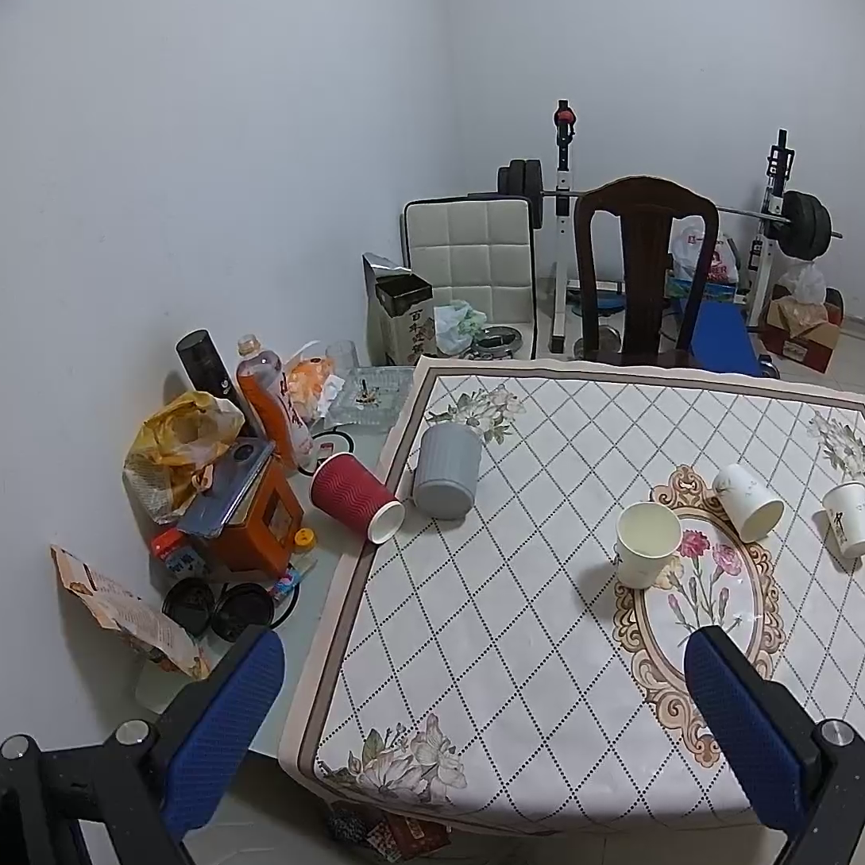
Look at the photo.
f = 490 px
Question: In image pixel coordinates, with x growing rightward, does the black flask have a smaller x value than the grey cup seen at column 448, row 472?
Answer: yes

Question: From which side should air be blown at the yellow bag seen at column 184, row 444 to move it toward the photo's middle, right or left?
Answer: left

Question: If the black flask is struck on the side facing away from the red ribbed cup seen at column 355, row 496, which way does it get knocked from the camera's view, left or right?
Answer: right

